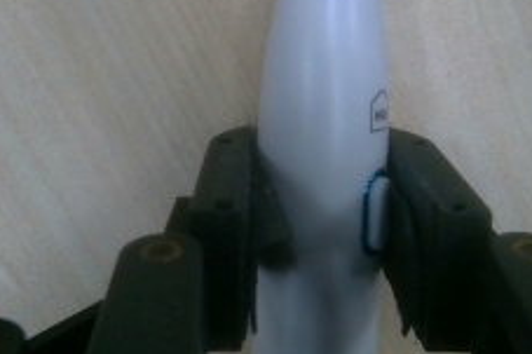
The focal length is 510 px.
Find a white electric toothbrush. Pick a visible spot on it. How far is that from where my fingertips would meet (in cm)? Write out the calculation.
Where the fingertips would meet: at (308, 172), depth ≈ 11.2 cm
White electric toothbrush: at (322, 104), depth ≈ 8.0 cm
Ahead = object depth − fingertip depth = 8.0 − 11.2 = -3.2 cm
Right of the fingertips ≈ 0.0 cm
Down from the fingertips ≈ -1.3 cm
Total distance = √(ahead² + right² + down²) = √((-3.2)² + 0.0² + (-1.3)²) = 3.5 cm
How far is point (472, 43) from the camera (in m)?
0.11
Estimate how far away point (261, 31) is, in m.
0.10
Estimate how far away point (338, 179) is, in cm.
8.2
